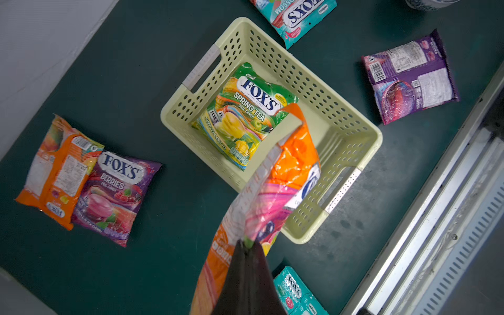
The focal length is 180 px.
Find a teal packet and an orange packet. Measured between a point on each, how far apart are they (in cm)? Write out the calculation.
Teal packet: pixel (293, 16), depth ~ 33.7 cm
Orange packet: pixel (67, 154), depth ~ 33.1 cm
Difference in the image plane ~ 49.2 cm
Depth difference = 33.7 - 33.1 = 0.6 cm
Distance = sqrt(difference in the image plane**2 + depth difference**2) = sqrt(49.2**2 + 0.6**2) = 49.2 cm
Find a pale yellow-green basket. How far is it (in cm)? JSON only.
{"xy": [345, 136], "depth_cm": 33.8}
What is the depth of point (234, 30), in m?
0.283
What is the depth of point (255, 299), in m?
0.061
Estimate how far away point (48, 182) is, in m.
0.334
